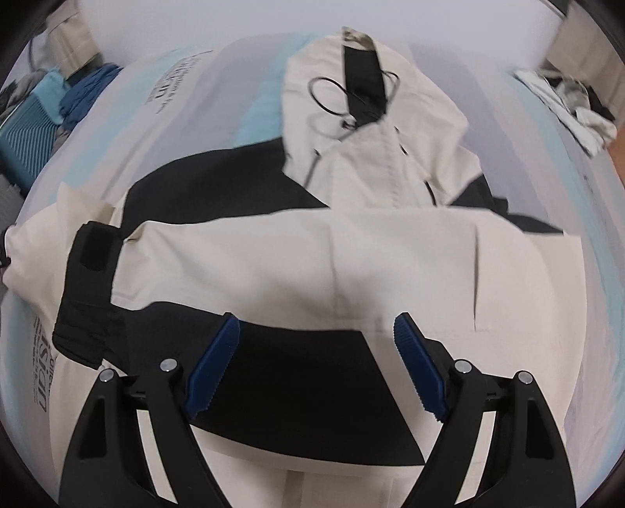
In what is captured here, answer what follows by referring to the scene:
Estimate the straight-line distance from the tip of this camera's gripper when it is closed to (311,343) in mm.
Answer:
26

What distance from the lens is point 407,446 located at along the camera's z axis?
11.1 cm

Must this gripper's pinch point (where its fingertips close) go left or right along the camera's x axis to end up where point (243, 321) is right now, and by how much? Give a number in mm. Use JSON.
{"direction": "left", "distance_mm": 50}

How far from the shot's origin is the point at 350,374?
137 mm

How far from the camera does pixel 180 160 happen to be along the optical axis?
20.2cm

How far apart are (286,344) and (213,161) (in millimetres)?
174

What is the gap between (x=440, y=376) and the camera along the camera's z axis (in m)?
0.069

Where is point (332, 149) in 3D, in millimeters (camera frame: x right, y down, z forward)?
(15, -105, 221)

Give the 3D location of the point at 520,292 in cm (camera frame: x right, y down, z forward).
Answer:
(17.5, 3.1, 15.2)

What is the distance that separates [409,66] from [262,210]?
0.952 ft

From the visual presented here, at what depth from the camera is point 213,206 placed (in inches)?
7.36

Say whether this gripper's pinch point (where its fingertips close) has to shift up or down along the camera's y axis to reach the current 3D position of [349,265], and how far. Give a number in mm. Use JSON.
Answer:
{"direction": "up", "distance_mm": 30}

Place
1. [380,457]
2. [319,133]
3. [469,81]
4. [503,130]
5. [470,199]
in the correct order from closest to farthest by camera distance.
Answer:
[380,457]
[470,199]
[319,133]
[503,130]
[469,81]

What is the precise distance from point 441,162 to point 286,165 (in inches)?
6.11

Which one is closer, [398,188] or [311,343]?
[311,343]

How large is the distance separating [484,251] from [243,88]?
415mm

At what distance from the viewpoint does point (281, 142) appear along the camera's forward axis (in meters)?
0.222

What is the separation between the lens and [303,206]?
0.625 ft

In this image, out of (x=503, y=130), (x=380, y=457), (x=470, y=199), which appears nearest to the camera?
(x=380, y=457)

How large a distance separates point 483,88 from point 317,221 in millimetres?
539

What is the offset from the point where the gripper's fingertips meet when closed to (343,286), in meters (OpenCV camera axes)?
(0.017, -0.016, 0.033)

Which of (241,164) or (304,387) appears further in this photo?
(241,164)

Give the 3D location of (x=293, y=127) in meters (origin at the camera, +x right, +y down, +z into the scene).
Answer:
(-0.025, -0.134, 0.227)

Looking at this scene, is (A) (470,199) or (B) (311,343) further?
(A) (470,199)

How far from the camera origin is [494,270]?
157 mm

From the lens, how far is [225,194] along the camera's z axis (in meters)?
0.192

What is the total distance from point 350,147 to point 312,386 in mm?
201
